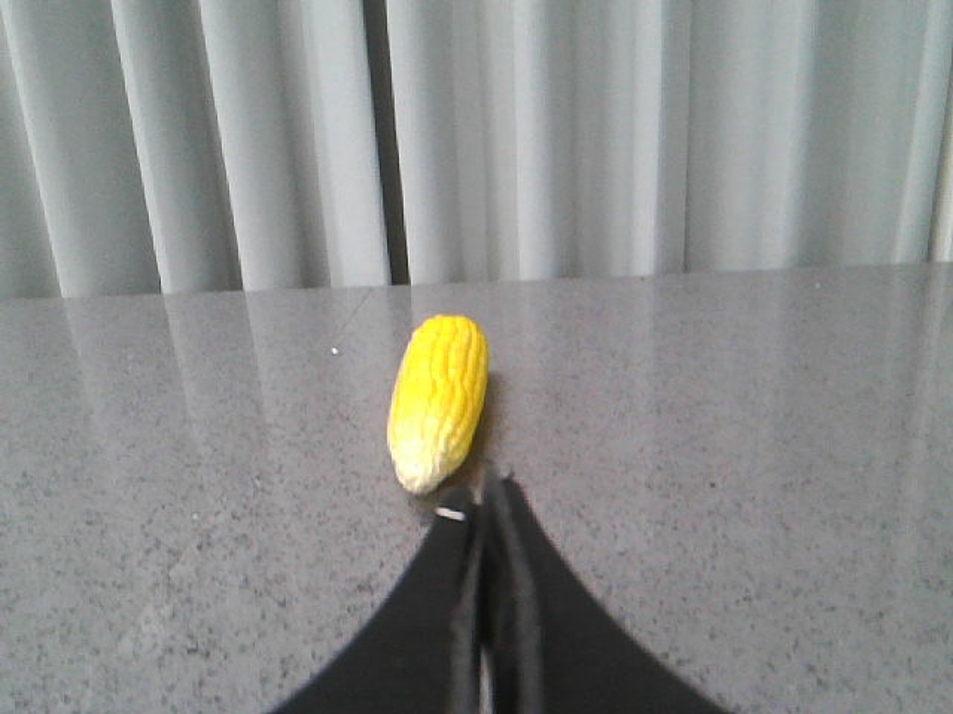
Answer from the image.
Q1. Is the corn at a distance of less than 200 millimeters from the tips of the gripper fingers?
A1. No

